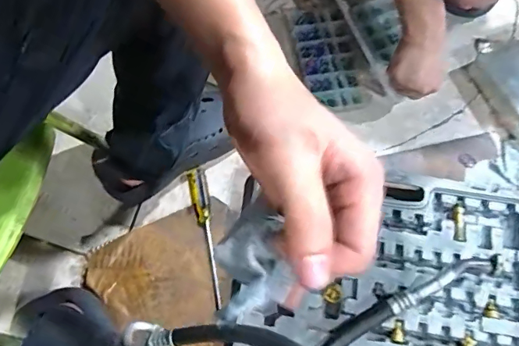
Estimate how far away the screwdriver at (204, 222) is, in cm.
71.0
